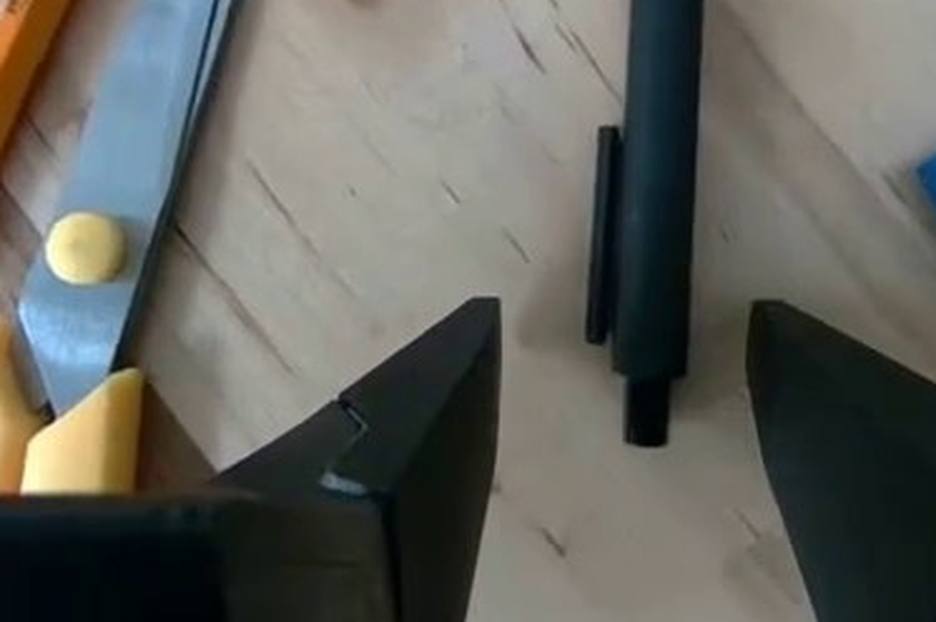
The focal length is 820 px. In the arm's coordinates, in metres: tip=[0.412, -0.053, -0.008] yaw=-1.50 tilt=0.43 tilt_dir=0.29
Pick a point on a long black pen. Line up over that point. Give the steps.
Long black pen: pixel (638, 317)
Spot straight below the gripper: (643, 342)
Offset right in the image ≈ -0.001 m
Offset up in the image ≈ 0.003 m
Image right, in the arm's axes = (cos(yaw), sin(yaw)) = (cos(-1.50), sin(-1.50)) = (0.071, -0.997)
Image up, in the arm's axes = (-sin(yaw), cos(yaw)) = (0.997, 0.071)
Move = offset right · image right + offset up · image up = -0.001 · (0.071, -0.997) + 0.003 · (0.997, 0.071) = (0.003, 0.001) m
Target = tip + move = (0.412, -0.053) + (0.003, 0.001) = (0.415, -0.052) m
Length of the move = √(0.003² + 0.001²) = 0.003 m
Lined up before the move (within 0.02 m)? 0.003 < 0.02, so yes
